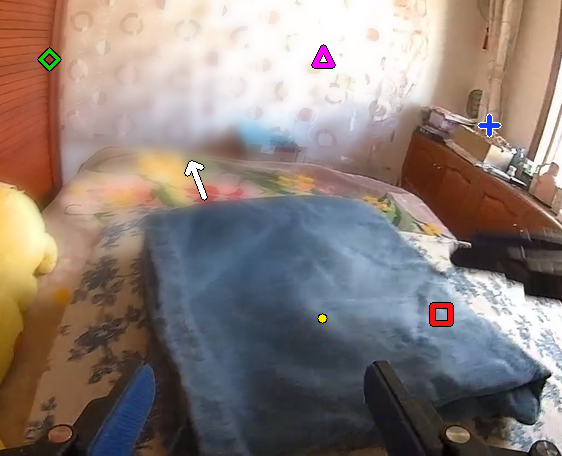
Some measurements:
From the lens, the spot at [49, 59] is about seven hundred eighty-one millimetres away.
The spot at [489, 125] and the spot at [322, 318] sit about two thousand two hundred three millimetres from each other.
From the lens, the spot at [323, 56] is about one thousand eight hundred thirty-five millimetres away.
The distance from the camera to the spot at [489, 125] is one thousand eight hundred twelve millimetres.
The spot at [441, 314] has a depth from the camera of two hundred thirty-six millimetres.
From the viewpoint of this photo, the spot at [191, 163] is one thousand two hundred twenty-seven millimetres away.
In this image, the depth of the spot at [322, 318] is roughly two hundred three millimetres.
